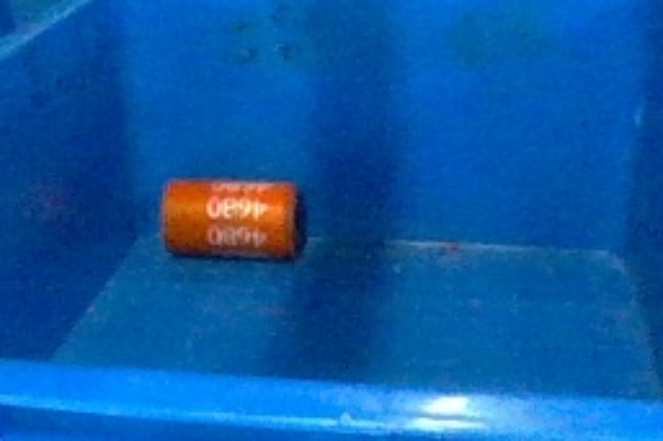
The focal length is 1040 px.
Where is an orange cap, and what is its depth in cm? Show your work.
Location: (212, 217)
Edges: (161, 220), (300, 220)
Size in pixels = 300 - 161 = 139 px
Physical size ≈ 8.3 cm
Distance from the camera = focal length · physical size / size in pixels = 1040 · 8.3 / 139 = 62.1 cm
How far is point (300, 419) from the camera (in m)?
0.190
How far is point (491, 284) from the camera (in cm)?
57.6
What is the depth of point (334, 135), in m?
0.601
